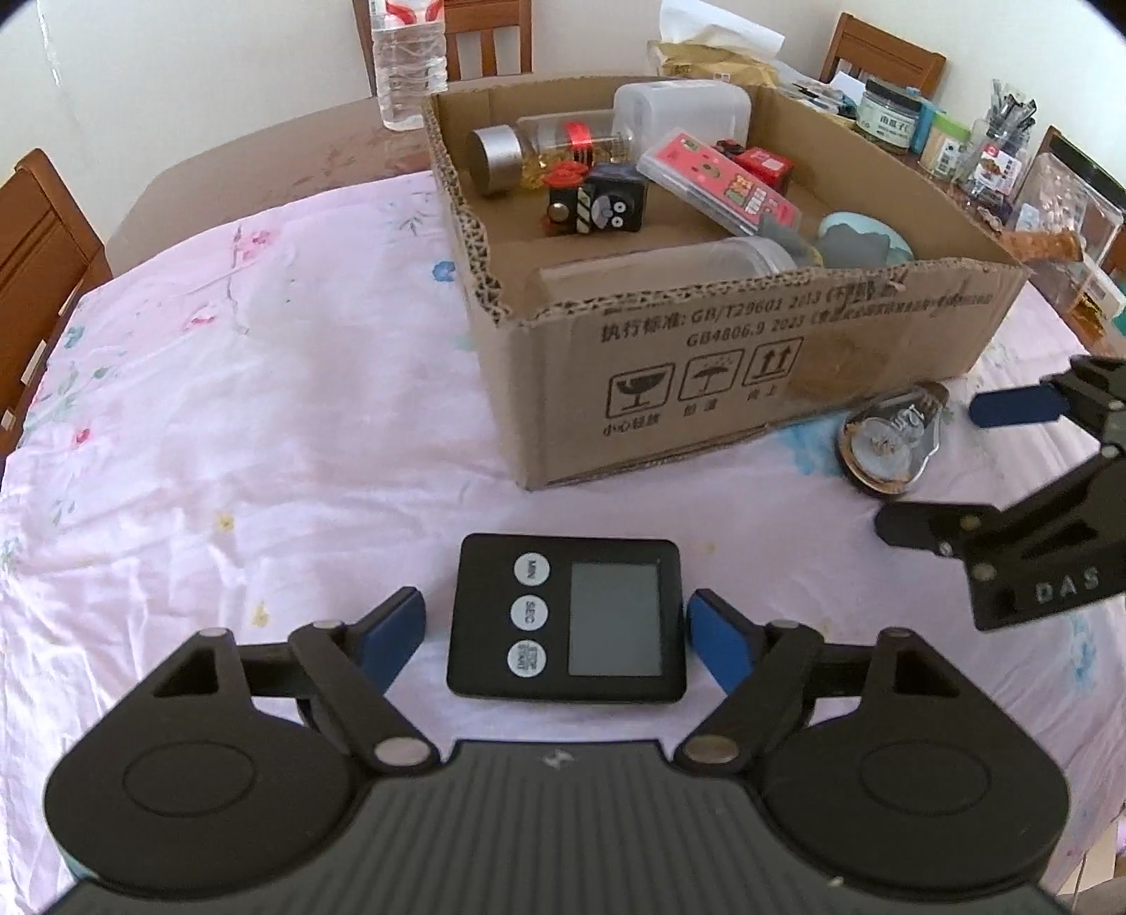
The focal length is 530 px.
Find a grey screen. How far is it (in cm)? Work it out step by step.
Pixel: (615, 619)
Opposite edges: (570, 619), (660, 619)
Size in pixels = 660 - 570 = 90 px
Actual size ≈ 2.6 cm
Depth = focal length * actual size / size in pixels = 530 * 2.6 / 90 = 15.3 cm
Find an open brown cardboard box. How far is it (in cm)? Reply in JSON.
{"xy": [704, 367], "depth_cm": 14.8}
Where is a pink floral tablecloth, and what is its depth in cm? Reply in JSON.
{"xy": [247, 423], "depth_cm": 19.1}
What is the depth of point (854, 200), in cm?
25.9
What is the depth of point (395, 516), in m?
0.172
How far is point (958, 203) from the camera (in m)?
0.372
